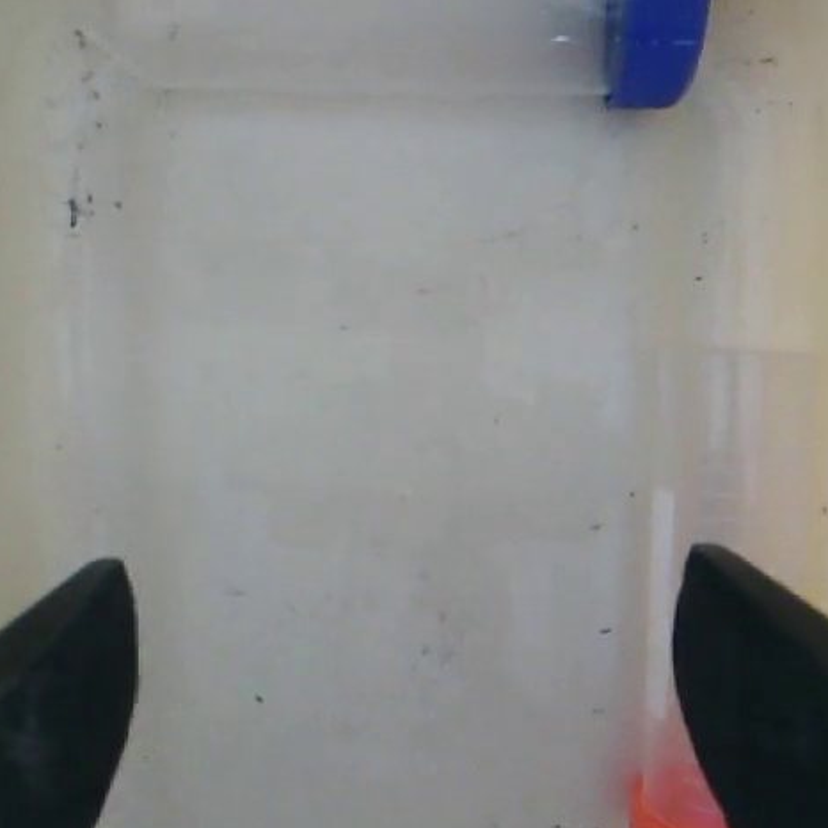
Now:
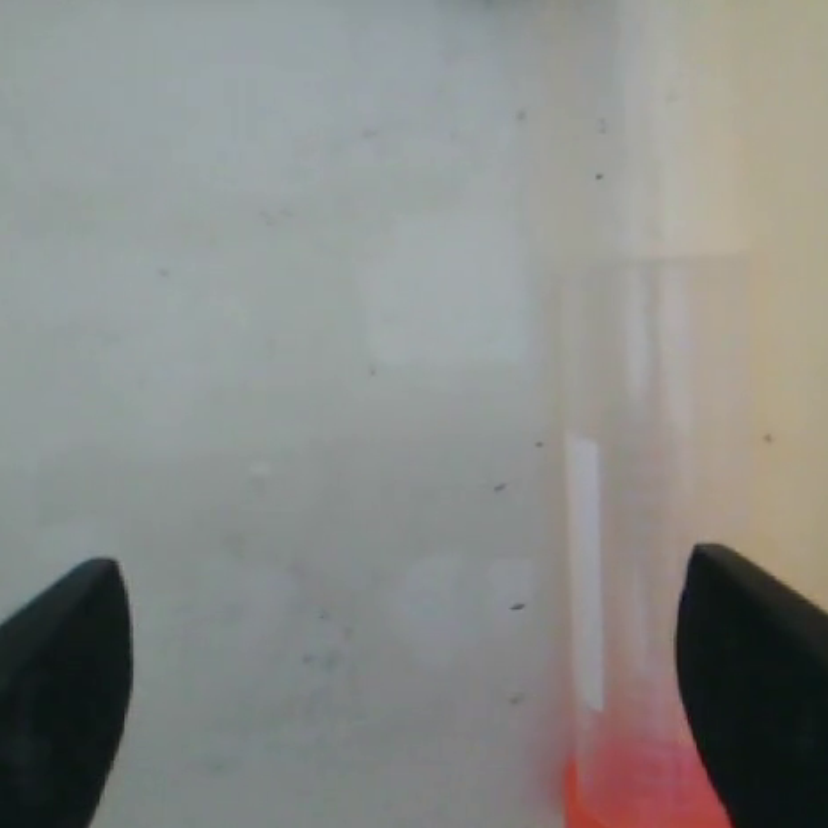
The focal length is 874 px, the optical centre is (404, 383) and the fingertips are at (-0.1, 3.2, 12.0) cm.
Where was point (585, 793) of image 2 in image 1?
[647, 792]
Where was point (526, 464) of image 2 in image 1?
[620, 510]
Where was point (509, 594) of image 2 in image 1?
[598, 619]
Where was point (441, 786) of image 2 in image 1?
[529, 778]
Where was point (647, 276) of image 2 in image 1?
[730, 361]
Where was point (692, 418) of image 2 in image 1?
[757, 482]
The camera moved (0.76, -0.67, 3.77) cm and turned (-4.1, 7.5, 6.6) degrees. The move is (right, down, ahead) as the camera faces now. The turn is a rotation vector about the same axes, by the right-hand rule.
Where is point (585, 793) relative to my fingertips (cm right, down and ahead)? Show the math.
Same point in image 1: (647, 792)
Lens distortion: small
Corrected for the turn = (647, 792) rotated by (4.1, -7.5, -6.6) degrees = (561, 685)
Parallax in y = 685 - 793 = -108 px
Pixels from centre = 685 - 383 = 302 px
Depth = (focal length * move down - pixels from centre * move ahead) / parallax = (874 * (-0.67) - 302 * 3.77) / (-108) = (-585.58 - 1138.54) / (-108) = -1724.12 / (-108) = 16.0 cm
Right of the camera = (x - centre x) * depth / focal length = (585 - 404) * 16.0 / 874 = 3.3 cm
Down from the camera = (y - centre y) * depth / focal length = (793 - 383) * 16.0 / 874 = 7.5 cm
From the fingertips = (right, down, depth) - fingertips = (3.3, 7.5, 16.0) - (-0.1, 3.2, 12.0) = (3.4, 4.3, 4.0) cm
Is that point where the fingertips would close? no
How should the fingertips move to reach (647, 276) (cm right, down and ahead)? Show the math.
Same point in image 1: (730, 361)
Lens distortion: too large to triangulate
Depth by eye: about 14.8 cm
Right of the camera = (x - centre x) * depth / focal length = (647 - 404) * 14.8 / 874 = 4.1 cm
Down from the camera = (y - centre y) * depth / focal length = (276 - 383) * 14.8 / 874 = -1.8 cm
From the fingertips = (right, down, depth) - fingertips = (4.1, -1.8, 14.8) - (-0.1, 3.2, 12.0) = (4.2, -5.0, 2.8) cm
Is that point where the fingertips would close? no
